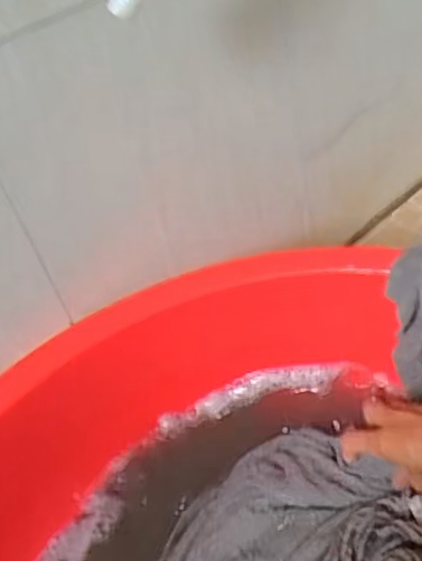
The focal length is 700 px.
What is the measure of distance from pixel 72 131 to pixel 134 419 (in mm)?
291

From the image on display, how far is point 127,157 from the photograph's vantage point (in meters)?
0.630

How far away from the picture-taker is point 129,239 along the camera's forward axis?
2.211ft

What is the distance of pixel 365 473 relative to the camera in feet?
2.106

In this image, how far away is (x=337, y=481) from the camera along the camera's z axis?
2.089 ft

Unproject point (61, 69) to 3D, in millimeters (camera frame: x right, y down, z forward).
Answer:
(-111, -161, 538)

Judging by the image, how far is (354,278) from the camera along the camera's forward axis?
64.5cm

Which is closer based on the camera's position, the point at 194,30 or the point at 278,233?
the point at 194,30

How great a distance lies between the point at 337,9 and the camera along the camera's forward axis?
0.750m

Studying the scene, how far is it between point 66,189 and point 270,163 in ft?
0.819

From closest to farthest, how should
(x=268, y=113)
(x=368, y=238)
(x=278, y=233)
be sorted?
1. (x=268, y=113)
2. (x=278, y=233)
3. (x=368, y=238)

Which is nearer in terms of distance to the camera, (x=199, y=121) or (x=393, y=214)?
(x=199, y=121)

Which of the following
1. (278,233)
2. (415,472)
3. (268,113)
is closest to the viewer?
(415,472)

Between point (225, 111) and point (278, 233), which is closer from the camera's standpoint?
point (225, 111)

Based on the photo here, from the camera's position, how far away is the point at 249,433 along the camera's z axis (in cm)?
70.9

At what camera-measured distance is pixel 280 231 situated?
33.06 inches

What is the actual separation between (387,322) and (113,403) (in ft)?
0.897

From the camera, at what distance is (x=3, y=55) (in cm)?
50.6

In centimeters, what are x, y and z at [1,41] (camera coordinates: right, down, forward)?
(-14.3, -16.8, 49.8)

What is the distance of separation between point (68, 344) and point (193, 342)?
0.370 feet

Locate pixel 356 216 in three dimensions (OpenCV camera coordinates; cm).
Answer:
(20.3, -9.1, 94.3)

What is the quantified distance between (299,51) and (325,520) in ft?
1.546

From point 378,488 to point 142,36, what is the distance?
1.455 ft
